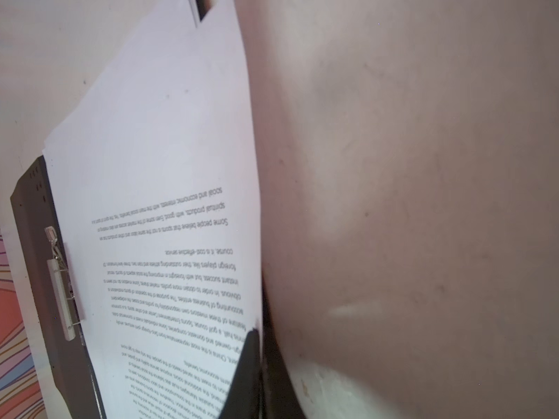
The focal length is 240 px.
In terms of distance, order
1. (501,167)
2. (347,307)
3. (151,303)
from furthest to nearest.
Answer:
(151,303), (347,307), (501,167)

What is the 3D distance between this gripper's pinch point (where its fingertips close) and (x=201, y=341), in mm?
48

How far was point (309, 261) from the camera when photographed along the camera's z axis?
89 mm

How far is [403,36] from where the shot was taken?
0.212 ft

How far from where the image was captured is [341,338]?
0.087 m

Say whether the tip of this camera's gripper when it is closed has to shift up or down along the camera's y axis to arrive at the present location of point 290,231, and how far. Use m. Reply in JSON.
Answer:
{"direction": "up", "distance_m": 0.043}

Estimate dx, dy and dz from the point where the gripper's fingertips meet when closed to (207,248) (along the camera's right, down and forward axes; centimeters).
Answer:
(-2.5, -3.3, 1.5)

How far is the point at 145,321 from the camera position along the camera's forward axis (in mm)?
153

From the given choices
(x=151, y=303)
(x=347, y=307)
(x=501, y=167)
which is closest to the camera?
(x=501, y=167)

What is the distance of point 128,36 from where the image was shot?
12.1 cm

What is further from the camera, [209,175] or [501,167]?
[209,175]

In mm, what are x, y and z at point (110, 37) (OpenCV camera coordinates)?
(-102, -97, 132)

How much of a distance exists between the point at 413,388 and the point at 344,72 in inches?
3.69

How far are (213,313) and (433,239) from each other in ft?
0.320

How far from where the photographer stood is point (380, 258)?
7.6cm

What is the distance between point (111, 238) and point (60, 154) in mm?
100

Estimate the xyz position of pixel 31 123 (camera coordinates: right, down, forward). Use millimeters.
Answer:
(-280, -92, 240)

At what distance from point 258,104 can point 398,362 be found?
0.307 feet

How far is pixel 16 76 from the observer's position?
24.9 cm

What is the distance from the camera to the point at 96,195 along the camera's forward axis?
163 mm

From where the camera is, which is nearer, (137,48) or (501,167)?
(501,167)

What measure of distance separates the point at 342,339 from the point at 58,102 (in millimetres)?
274

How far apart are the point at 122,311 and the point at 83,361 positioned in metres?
0.143

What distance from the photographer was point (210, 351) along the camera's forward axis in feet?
0.402

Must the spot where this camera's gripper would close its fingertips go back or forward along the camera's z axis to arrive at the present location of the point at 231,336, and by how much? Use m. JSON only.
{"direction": "forward", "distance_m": 0.019}

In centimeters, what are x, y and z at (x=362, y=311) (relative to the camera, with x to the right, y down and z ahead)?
(2.7, 3.2, 8.2)

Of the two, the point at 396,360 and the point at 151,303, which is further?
the point at 151,303
